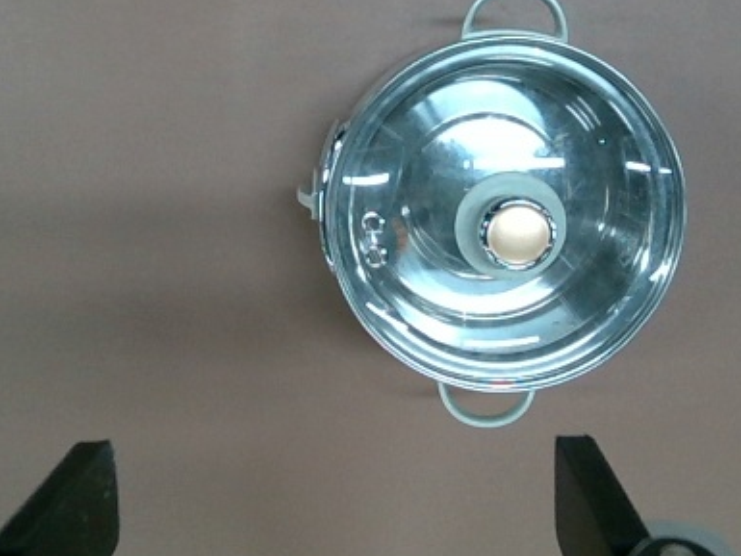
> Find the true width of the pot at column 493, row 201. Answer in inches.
about 9.6 in
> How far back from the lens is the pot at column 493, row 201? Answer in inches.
about 17.8 in
